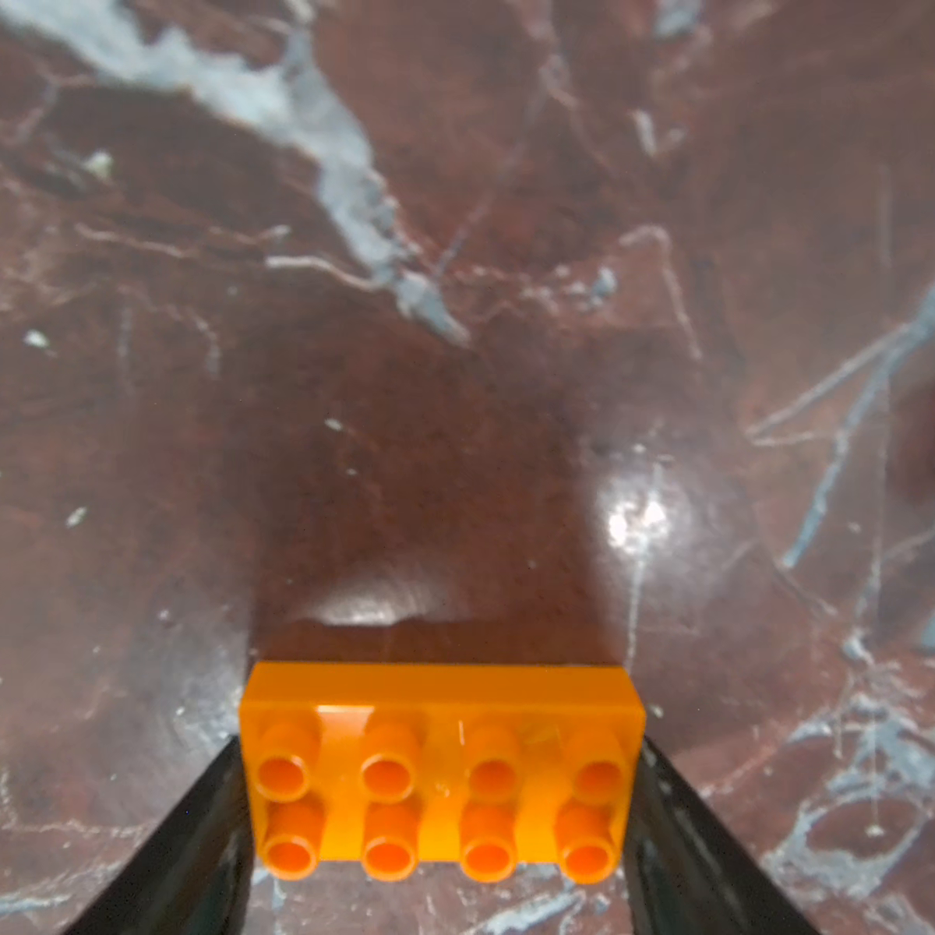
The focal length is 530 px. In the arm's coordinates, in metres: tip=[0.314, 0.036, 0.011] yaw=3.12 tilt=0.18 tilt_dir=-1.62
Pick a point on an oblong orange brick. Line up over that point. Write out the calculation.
Oblong orange brick: pixel (442, 776)
Going straight down, the gripper lands at: (438, 759)
Offset right in the image: about 0.001 m
Offset up in the image: about 0.005 m (measured in the arm's xy plane; from this camera angle, the point appears below the landing spot)
Image right, in the arm's axes = (cos(yaw), sin(yaw)) = (cos(3.12), sin(3.12)) = (-1.000, 0.022)
Image up, in the arm's axes = (-sin(yaw), cos(yaw)) = (-0.022, -1.000)
Move = offset right * image right + offset up * image up = 0.001 * (-1.000, 0.022) + 0.005 * (-0.022, -1.000) = (-0.001, -0.005) m
New position = tip + move = (0.314, 0.036) + (-0.001, -0.005) = (0.313, 0.031) m
Length of the move = sqrt((-0.001)^2 + (-0.005)^2) = 0.005 m
Already lined up (within 0.02 m)? 0.005 < 0.02, so yes
